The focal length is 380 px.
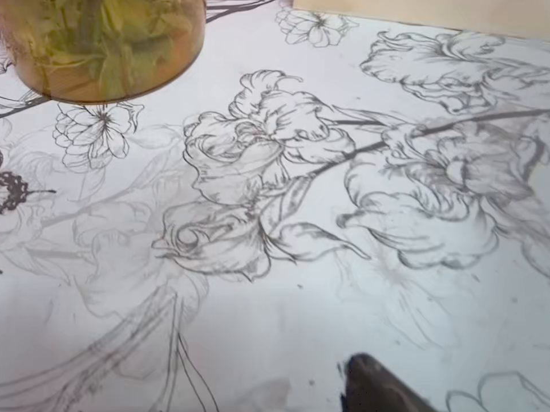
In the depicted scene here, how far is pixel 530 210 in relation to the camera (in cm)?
21.1

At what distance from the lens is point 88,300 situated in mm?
149

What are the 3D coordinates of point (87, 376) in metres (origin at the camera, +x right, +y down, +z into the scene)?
(-0.069, 0.060, 0.135)

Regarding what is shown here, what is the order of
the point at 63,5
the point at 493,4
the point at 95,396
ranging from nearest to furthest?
1. the point at 95,396
2. the point at 63,5
3. the point at 493,4

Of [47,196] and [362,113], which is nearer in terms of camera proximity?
[47,196]

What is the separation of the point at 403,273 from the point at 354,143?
68mm

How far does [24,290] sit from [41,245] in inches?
0.80

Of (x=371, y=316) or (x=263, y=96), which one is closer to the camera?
(x=371, y=316)

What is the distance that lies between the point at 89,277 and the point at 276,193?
0.095 m

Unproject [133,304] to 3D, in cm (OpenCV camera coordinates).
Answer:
(-5.8, 3.8, 15.3)

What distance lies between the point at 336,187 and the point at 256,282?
0.062 metres

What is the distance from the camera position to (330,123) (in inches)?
8.89

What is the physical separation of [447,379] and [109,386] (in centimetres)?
11.8

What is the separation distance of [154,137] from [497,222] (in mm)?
162

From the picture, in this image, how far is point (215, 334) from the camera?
15.4cm

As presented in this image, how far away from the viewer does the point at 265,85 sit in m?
0.238

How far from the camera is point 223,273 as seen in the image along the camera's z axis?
0.550 ft

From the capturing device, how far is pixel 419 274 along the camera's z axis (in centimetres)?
18.4

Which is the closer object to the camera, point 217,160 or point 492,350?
point 492,350

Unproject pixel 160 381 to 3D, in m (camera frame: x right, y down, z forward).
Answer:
(-0.042, 0.060, 0.141)

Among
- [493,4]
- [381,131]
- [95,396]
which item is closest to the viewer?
[95,396]

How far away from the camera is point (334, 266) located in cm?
17.8

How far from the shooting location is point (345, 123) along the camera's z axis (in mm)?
227
